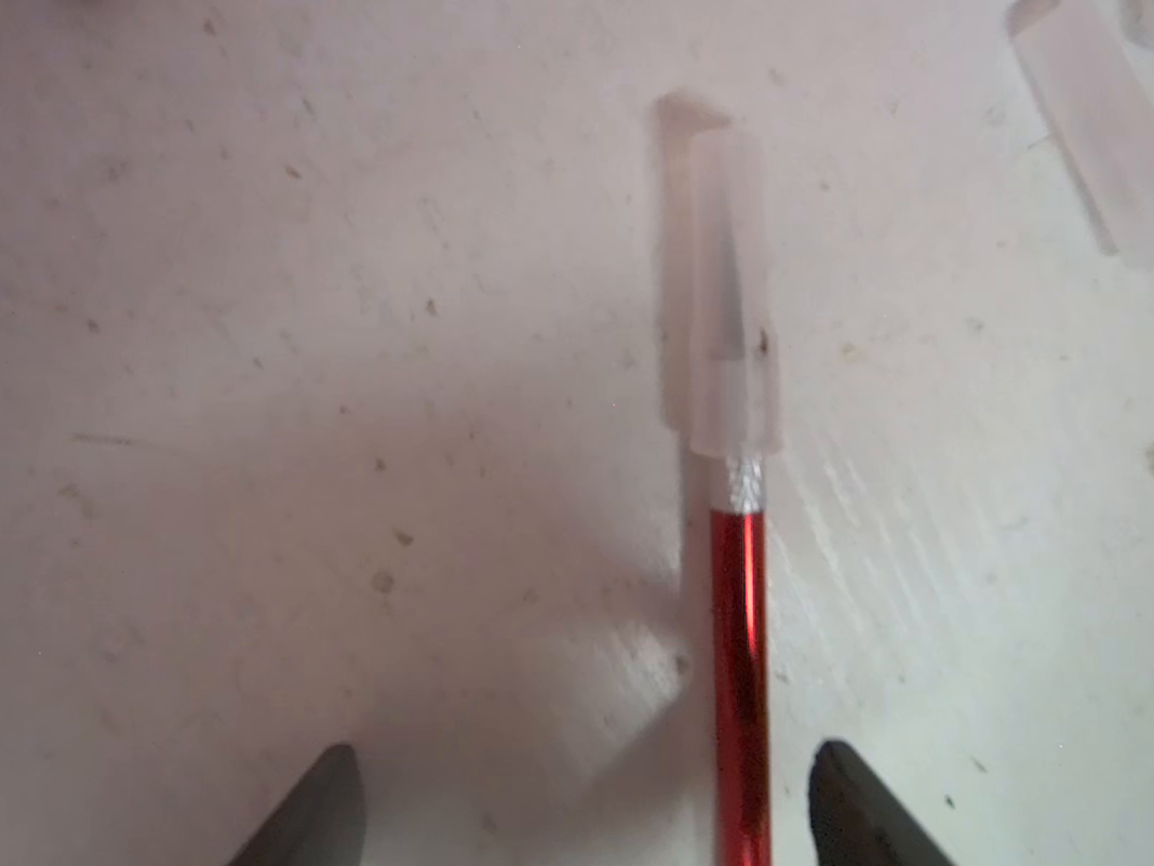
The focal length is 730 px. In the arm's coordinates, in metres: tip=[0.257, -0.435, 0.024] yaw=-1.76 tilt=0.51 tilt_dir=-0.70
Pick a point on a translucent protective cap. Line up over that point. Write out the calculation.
Translucent protective cap: pixel (736, 407)
Where the gripper would land: (569, 750)
Offset right in the picture ~ 0.025 m
Offset up in the picture ~ 0.045 m
Picture right, in the arm's axes = (cos(yaw), sin(yaw)) = (cos(-1.76), sin(-1.76)) = (-0.188, -0.982)
Picture up, in the arm's axes = (-sin(yaw), cos(yaw)) = (0.982, -0.188)
Move = offset right * picture right + offset up * picture up = 0.025 * (-0.188, -0.982) + 0.045 * (0.982, -0.188) = (0.039, -0.033) m
New position = tip + move = (0.257, -0.435) + (0.039, -0.033) = (0.296, -0.468) m
Length of the move = sqrt(0.039**2 + (-0.033)**2) = 0.051 m
Already lined up (within 0.02 m)? 0.051 >= 0.02, so no
